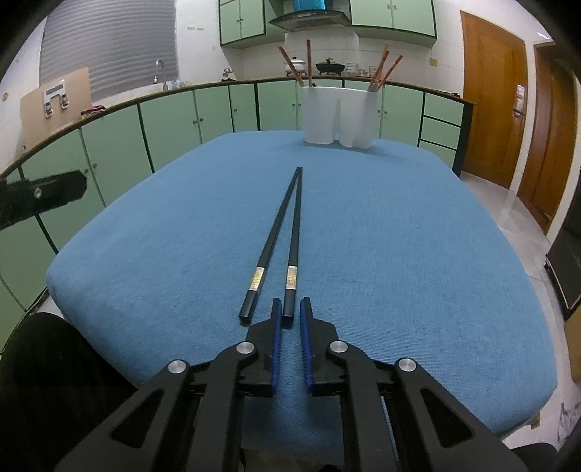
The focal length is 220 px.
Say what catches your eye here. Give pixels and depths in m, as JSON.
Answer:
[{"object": "white two-part holder", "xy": [338, 116], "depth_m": 0.383}, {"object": "blue table", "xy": [399, 236], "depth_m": 0.183}]

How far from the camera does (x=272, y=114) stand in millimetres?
2079

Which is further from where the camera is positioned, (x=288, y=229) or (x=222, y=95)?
(x=222, y=95)

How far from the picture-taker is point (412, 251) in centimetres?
16.8

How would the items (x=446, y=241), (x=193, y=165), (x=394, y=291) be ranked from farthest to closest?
(x=193, y=165)
(x=446, y=241)
(x=394, y=291)

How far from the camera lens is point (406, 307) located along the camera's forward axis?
0.416ft

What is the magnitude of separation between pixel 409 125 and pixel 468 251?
1983mm

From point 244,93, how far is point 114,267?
2319 mm

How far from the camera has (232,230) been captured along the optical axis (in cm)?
19.8

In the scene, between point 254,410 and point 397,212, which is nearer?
point 254,410

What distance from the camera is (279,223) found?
0.653 ft

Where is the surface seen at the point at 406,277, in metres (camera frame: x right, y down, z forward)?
(0.085, 0.022, 0.146)

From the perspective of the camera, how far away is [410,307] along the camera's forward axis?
127 millimetres

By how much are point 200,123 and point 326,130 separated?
1573 millimetres

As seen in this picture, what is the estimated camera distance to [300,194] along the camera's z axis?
0.242 metres

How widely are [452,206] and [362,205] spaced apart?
5.26 inches

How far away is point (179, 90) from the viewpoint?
119.9cm

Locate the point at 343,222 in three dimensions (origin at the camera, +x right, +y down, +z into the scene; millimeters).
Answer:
(49, -23, 201)
